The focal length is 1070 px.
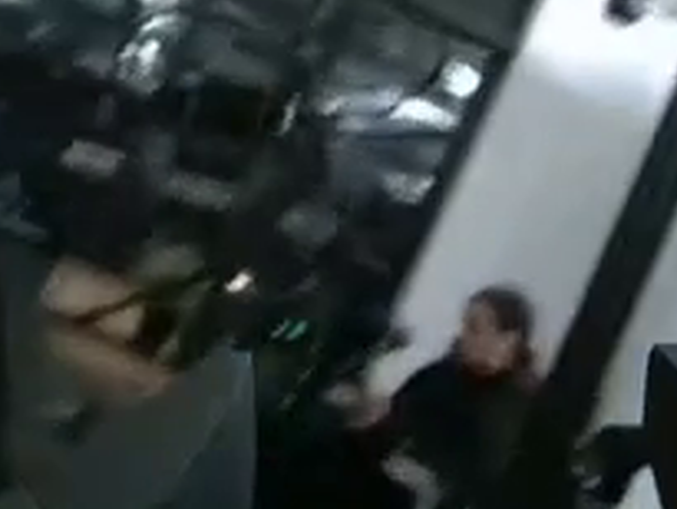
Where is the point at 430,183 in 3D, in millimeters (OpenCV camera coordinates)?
(444, -342, 5108)

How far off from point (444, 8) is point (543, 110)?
0.684 meters

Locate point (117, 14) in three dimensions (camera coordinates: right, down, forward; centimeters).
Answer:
(-94.9, -103.2, 457.4)

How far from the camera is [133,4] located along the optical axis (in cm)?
459.0

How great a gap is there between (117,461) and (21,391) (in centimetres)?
81.3

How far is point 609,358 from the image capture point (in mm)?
868

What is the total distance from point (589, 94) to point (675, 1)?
620 millimetres

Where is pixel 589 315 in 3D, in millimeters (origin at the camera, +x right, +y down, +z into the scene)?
(203, 49, 868)

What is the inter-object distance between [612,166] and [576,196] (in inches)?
9.11

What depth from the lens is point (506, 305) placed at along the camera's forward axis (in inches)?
109.28

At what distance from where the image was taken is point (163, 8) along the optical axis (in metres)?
4.642

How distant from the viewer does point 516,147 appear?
5.108 metres

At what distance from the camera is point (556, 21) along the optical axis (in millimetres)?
5115

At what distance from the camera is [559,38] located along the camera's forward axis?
5.119 metres

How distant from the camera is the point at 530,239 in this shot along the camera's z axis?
16.764 ft

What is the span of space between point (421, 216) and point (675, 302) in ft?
4.029

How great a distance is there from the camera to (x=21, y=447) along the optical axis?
79.9 centimetres
